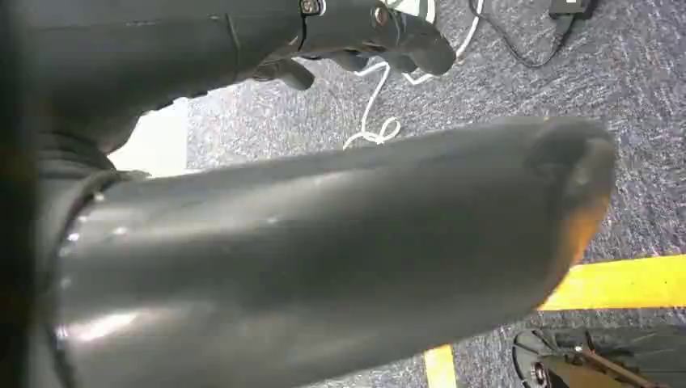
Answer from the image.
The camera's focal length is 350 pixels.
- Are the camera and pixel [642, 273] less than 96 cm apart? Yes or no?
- Yes.
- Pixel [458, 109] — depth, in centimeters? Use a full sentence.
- The distance between the camera and pixel [458, 109] comes out to 67.3 cm.
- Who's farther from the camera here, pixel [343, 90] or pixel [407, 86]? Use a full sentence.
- Of pixel [343, 90] and pixel [407, 86], the more remote from the camera is pixel [343, 90].
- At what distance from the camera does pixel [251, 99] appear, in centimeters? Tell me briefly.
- Measured from the camera, pixel [251, 99] is 123.1 cm away.
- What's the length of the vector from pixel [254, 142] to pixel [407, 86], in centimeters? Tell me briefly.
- The estimated distance from pixel [407, 86] to pixel [254, 142] is 61.4 cm.
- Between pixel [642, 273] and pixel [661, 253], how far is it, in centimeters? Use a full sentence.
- A string stretched from pixel [661, 253] to pixel [642, 273] would measure 3.3 cm.
